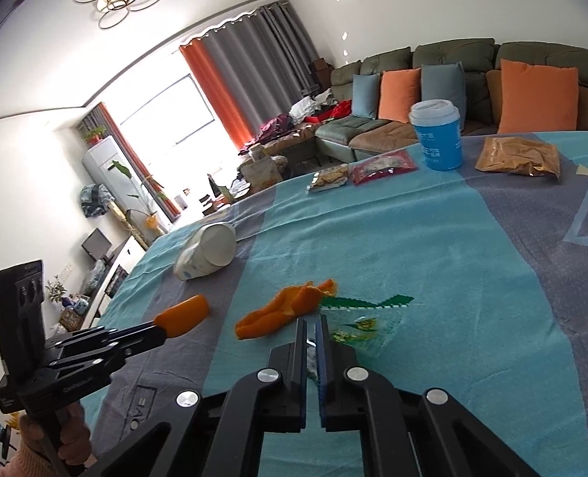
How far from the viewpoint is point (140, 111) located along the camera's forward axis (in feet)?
10.712

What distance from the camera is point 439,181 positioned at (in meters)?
0.250

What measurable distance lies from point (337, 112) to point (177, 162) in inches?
112.27

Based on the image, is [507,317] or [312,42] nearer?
[507,317]

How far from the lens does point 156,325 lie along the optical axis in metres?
0.196

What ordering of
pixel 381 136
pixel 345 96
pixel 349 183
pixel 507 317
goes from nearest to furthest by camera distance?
pixel 507 317
pixel 349 183
pixel 381 136
pixel 345 96

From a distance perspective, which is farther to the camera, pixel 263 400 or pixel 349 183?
pixel 349 183

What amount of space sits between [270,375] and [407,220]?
198 millimetres

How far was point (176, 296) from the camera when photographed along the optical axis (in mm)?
306

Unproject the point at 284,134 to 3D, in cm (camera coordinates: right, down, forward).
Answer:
(-11.1, -113.3, 264.5)

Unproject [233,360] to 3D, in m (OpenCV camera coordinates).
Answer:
(-0.050, 0.096, 0.186)

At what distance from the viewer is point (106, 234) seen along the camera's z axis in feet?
8.804

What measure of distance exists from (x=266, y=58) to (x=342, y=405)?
13.342ft

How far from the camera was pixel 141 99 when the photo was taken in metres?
3.116

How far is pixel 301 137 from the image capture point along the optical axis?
2367 millimetres

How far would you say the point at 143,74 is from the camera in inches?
114.17

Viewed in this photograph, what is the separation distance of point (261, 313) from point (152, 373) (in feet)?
0.479
